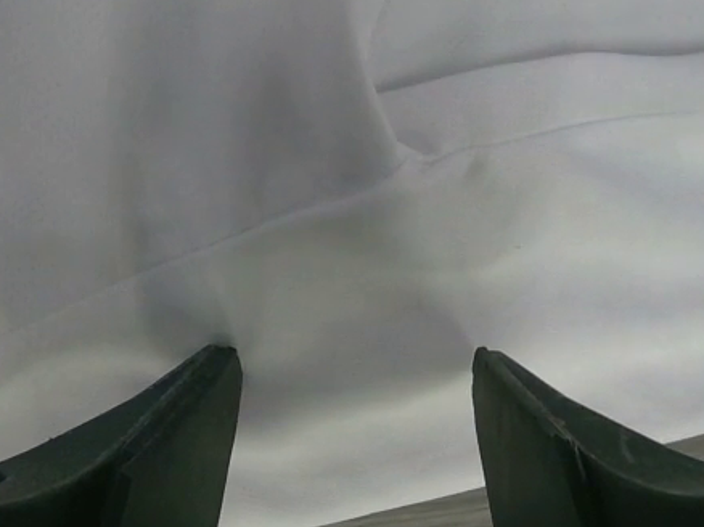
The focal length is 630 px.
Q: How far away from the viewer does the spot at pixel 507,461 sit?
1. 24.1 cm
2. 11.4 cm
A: 2
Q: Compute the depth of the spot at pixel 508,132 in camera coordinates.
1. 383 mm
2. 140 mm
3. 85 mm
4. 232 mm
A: 2
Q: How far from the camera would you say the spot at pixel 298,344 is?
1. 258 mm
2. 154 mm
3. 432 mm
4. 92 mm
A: 2
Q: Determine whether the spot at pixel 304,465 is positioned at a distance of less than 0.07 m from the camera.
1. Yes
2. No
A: 2
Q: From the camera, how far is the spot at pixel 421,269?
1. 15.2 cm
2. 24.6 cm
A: 1
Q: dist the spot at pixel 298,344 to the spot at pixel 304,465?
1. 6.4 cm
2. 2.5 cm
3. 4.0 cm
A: 3
